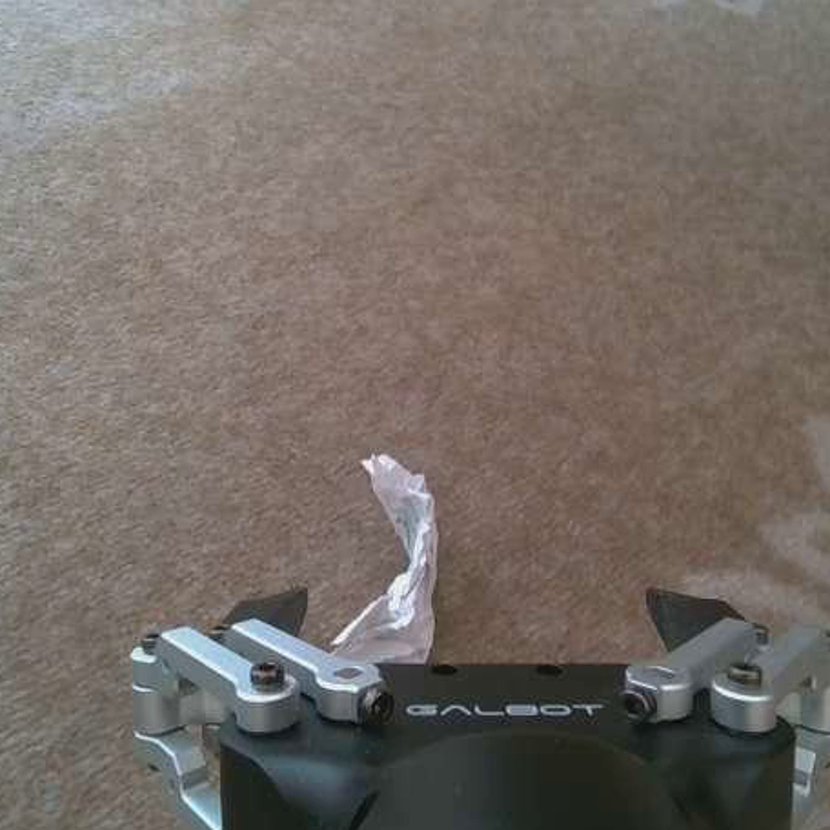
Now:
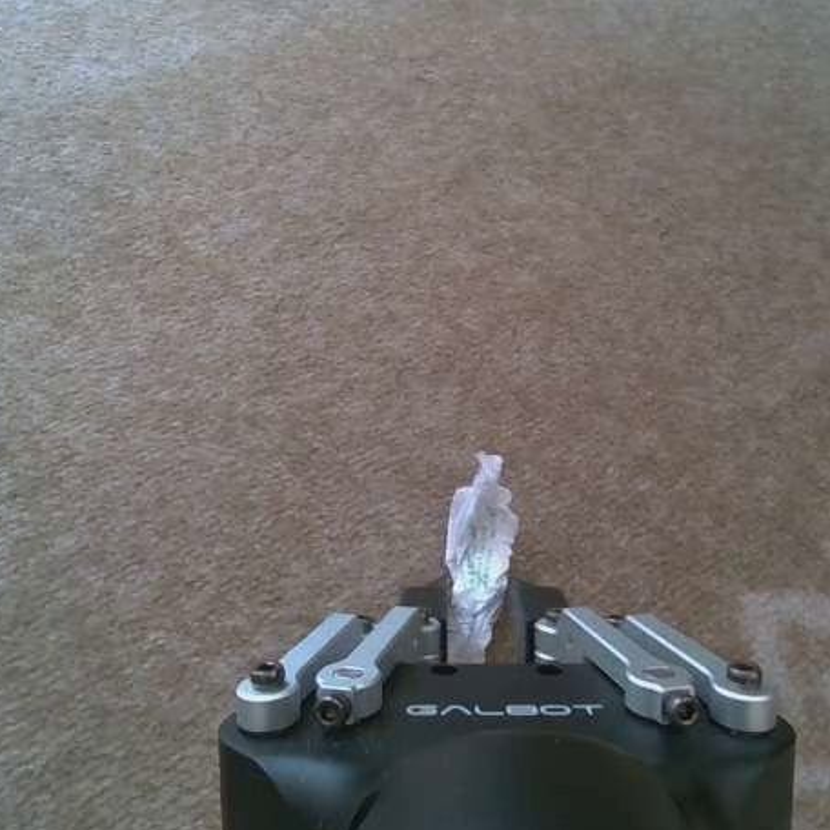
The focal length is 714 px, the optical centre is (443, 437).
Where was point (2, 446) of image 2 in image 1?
[4, 460]
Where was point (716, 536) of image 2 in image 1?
[661, 523]
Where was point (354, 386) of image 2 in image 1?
[328, 396]
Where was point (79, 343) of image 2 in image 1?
[72, 362]
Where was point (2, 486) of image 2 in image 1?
[5, 497]
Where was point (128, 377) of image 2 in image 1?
[118, 393]
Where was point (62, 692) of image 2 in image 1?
[65, 681]
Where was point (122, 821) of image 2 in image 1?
[123, 794]
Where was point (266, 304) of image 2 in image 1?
[246, 322]
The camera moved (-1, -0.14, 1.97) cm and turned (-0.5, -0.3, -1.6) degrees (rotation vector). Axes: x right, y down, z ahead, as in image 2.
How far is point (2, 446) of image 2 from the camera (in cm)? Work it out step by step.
Match in image 1: (4, 460)
Lens distortion: small
Without the rotation = (4, 460) rotated by (0.5, 0.3, 1.6) degrees = (9, 442)
Parallax in x = 9 - 2 = 7 px, too small to triangulate
Estimated depth ≈ 22.2 cm
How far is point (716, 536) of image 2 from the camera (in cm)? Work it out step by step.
Match in image 1: (661, 523)
Lens distortion: small
Without the rotation = (661, 523) rotated by (0.5, 0.3, 1.6) degrees = (662, 523)
Parallax in x = 662 - 716 = -54 px
Pixels from centre = 662 - 443 = 219 px
Depth = (focal length × move right - pixels from centre × move ahead) / parallax = (714 × (-1) - 219 × 1.97) / (-54) = (-714 - 431.43) / (-54) = -1145.43 / (-54) = 21.2 cm
